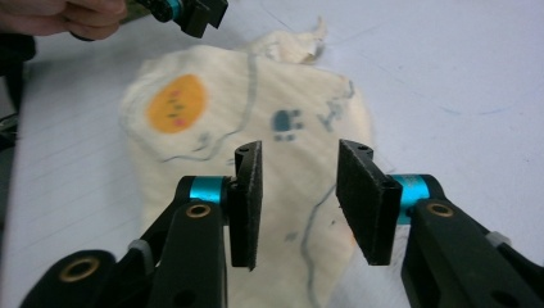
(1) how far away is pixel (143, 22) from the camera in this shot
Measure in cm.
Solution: 33.9
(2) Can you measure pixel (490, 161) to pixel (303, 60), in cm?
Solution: 15.4
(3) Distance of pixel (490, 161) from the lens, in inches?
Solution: 6.3
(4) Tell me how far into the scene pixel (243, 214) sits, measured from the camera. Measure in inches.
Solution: 2.9
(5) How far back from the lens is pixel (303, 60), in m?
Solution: 0.242
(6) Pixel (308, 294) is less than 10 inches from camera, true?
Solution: yes
